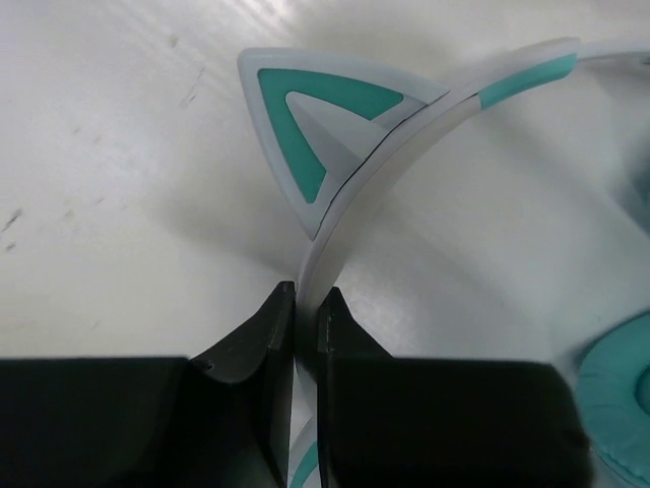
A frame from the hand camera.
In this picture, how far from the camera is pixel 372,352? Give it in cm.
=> Close to 8.5 cm.
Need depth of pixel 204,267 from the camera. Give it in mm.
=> The camera is 157 mm from pixel 204,267.
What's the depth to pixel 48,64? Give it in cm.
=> It's 12.5 cm away.
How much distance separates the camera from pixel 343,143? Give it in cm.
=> Approximately 10.6 cm.
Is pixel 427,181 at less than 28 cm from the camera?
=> yes
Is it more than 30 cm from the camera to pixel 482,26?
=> no
